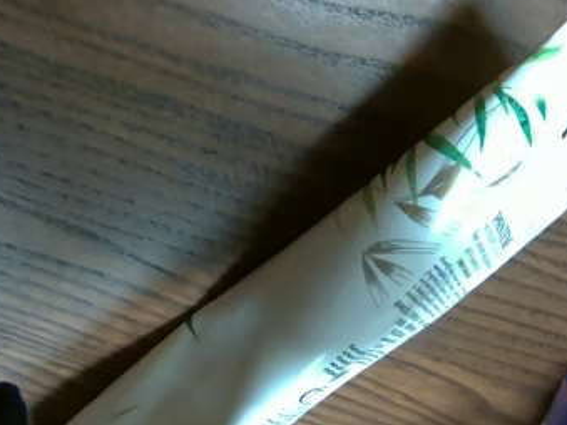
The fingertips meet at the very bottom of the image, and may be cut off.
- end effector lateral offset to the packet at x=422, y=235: 2.9cm right
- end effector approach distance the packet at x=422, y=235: 4.3cm
